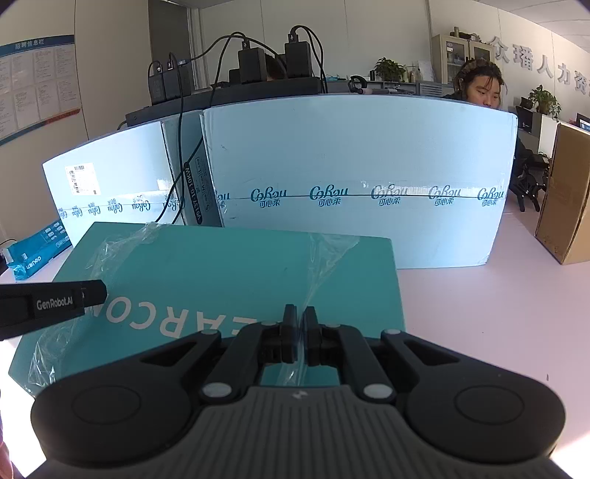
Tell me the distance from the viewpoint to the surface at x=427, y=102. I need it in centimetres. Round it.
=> 29
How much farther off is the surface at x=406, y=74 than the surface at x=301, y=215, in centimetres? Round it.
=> 243
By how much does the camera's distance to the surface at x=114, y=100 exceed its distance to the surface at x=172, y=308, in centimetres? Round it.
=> 176
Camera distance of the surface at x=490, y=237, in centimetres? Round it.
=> 38
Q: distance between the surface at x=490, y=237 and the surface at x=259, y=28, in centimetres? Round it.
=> 408
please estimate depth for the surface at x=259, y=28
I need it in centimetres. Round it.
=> 296
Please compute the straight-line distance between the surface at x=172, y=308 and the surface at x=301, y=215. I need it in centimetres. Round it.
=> 27
